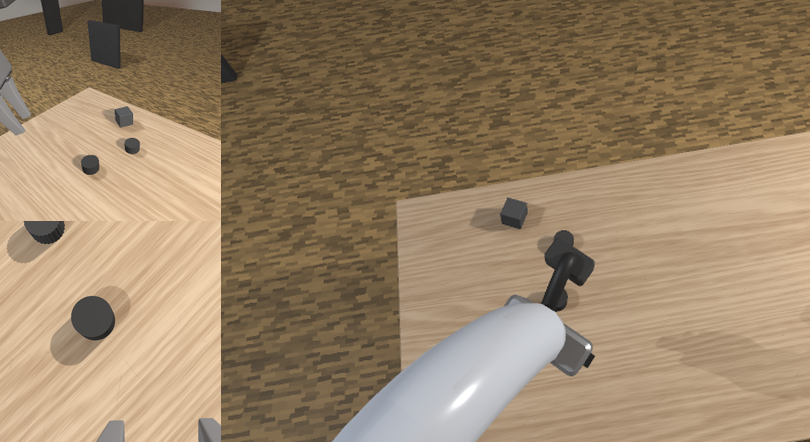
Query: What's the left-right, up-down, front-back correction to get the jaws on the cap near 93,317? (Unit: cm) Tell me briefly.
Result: 4.9 cm left, 3.3 cm up and 17.0 cm forward to reach the cap near 93,317.
